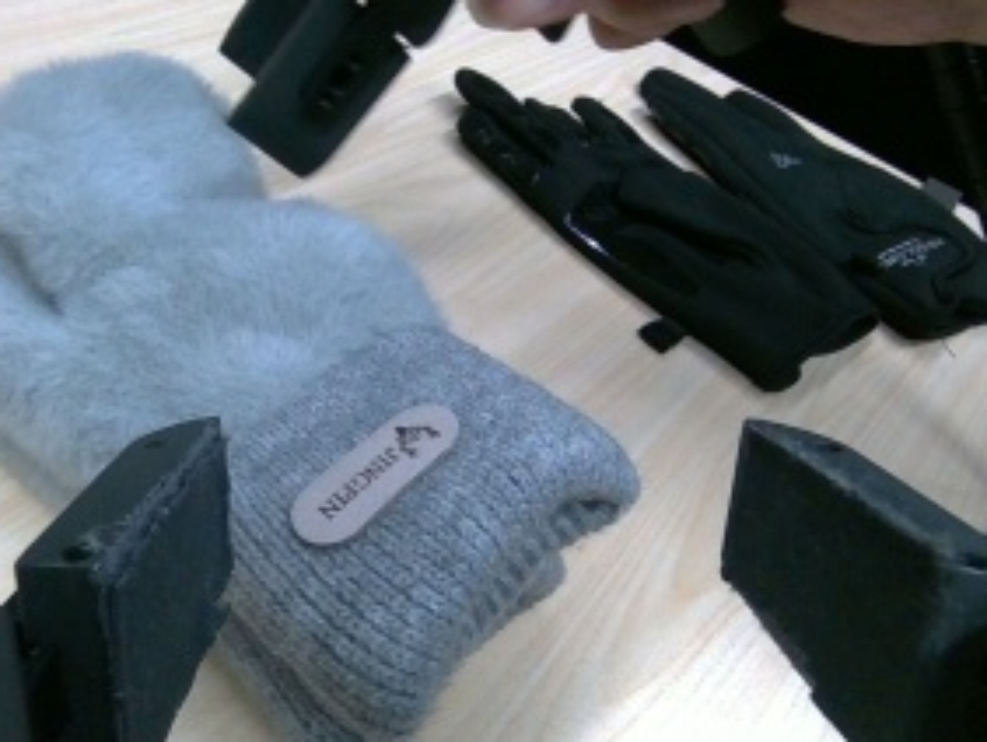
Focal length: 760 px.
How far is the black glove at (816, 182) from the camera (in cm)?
39.4
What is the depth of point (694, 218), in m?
0.332
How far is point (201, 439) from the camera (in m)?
0.092
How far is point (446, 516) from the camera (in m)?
0.147
